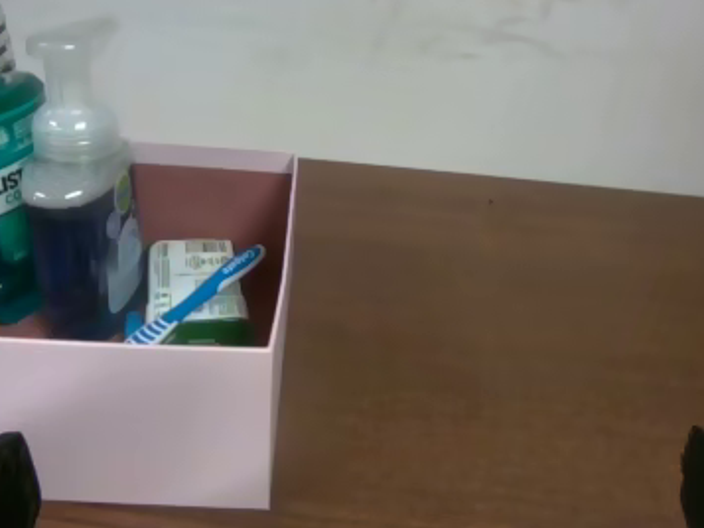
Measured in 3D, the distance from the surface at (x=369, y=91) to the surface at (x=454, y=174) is 11.7 cm.
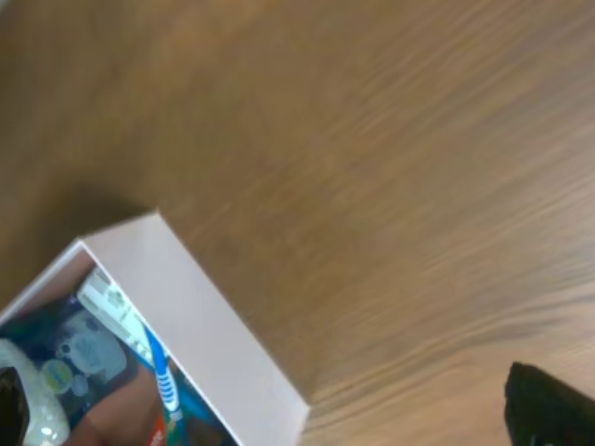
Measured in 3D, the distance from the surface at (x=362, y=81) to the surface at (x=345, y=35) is 3.1 cm.
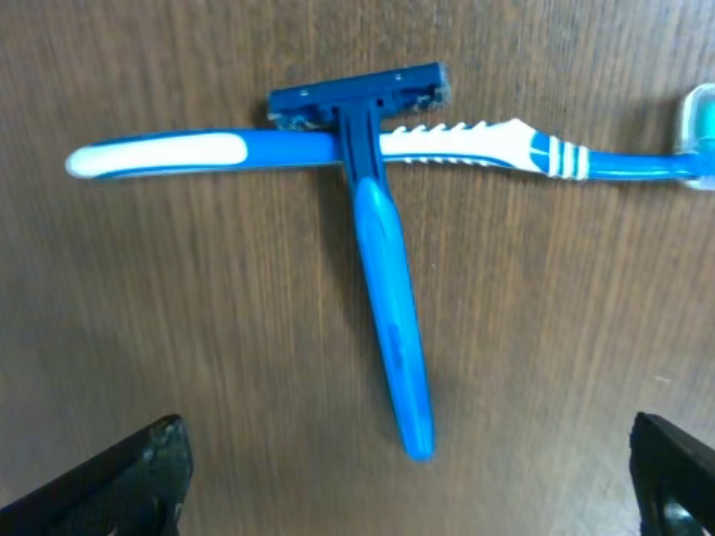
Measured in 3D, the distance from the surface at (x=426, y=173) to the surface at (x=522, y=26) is 4.2 cm.
